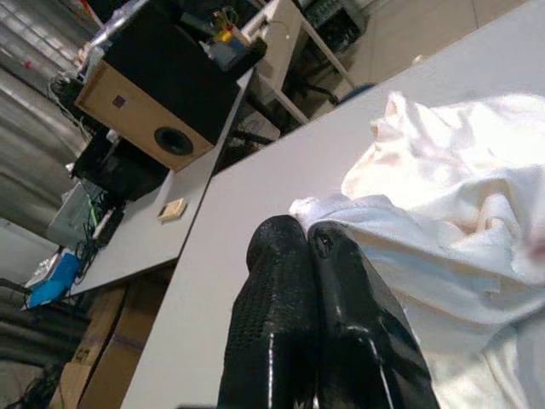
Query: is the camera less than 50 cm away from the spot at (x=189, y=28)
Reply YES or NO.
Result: NO
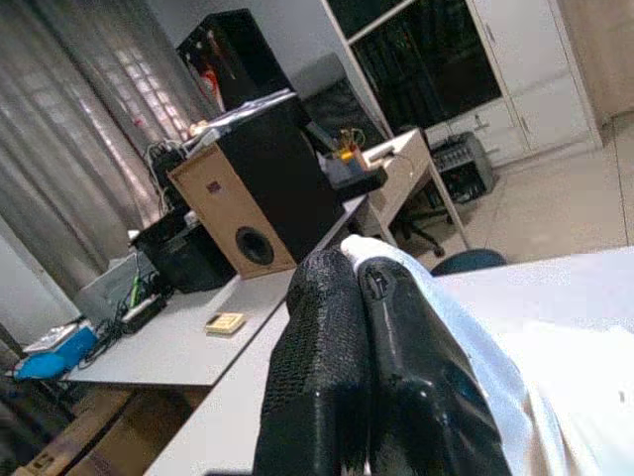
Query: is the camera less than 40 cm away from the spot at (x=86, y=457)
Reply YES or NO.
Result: NO
